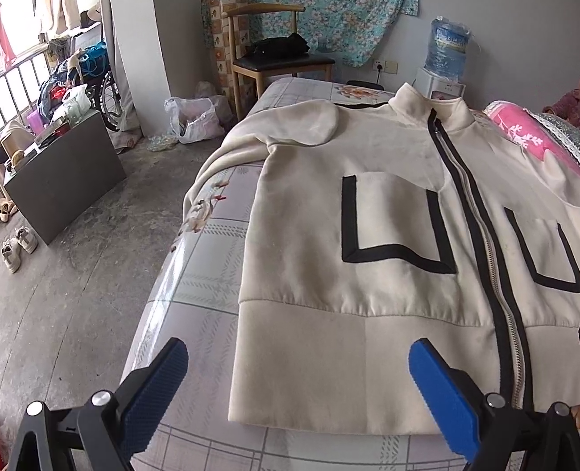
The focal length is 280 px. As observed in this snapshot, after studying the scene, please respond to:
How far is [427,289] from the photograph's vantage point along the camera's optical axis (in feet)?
0.66

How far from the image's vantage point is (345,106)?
47.7 centimetres

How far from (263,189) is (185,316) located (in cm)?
15.0

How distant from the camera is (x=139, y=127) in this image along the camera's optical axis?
4.796ft

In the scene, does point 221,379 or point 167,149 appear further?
point 167,149

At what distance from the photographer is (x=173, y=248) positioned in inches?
10.48

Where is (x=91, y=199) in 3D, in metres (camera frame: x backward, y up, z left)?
(-1.090, 0.208, 0.977)

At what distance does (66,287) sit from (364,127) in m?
1.12

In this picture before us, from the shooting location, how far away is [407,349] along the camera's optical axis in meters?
0.17

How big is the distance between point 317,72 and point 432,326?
178.3 cm

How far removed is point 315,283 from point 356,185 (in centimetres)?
13.7

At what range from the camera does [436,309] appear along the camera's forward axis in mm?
188

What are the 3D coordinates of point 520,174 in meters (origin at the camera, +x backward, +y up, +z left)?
(-0.352, 0.124, -0.405)

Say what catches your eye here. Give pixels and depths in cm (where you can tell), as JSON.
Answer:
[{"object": "water dispenser", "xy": [447, 56]}, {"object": "grey checked sheet", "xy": [205, 288], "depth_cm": 22.3}, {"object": "grey cabinet", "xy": [63, 176]}, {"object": "white bag", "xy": [192, 118], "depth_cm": 135.1}, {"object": "cream zip jacket", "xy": [375, 279], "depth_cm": 21.6}, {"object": "wooden chair", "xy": [249, 64], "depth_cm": 107.5}]

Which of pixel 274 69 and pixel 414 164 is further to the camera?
pixel 274 69

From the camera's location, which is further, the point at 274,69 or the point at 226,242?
the point at 274,69

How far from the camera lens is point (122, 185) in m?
1.19

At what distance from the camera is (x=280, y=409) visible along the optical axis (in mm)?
149
